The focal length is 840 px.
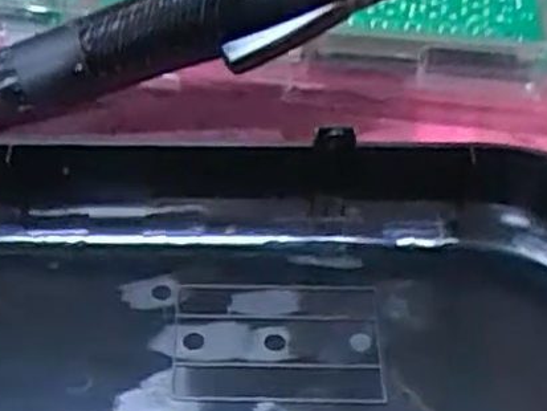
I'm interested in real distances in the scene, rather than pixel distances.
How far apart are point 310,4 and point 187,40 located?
53mm

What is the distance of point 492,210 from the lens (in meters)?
0.327

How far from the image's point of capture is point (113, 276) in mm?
324

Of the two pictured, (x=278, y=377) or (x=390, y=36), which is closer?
(x=278, y=377)

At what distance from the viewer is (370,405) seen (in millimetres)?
290

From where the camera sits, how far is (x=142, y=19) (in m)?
0.354

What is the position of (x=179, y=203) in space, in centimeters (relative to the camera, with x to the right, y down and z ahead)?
(-3.7, 0.0, 32.9)

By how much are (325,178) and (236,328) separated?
6.7cm

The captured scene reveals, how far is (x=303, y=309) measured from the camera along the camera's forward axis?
318 mm

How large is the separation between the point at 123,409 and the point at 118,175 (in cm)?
9.1

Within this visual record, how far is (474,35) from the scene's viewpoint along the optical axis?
0.401 metres

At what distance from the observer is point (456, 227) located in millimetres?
332

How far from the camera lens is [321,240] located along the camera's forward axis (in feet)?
1.102

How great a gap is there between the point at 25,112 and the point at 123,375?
142 millimetres

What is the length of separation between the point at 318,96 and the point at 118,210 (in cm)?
12.0

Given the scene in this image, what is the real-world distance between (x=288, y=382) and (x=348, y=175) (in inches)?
3.30

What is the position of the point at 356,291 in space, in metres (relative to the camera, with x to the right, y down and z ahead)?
(0.031, 0.033, 0.324)

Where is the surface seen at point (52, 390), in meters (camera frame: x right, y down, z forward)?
(-0.078, 0.065, 0.288)

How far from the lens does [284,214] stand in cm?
33.3
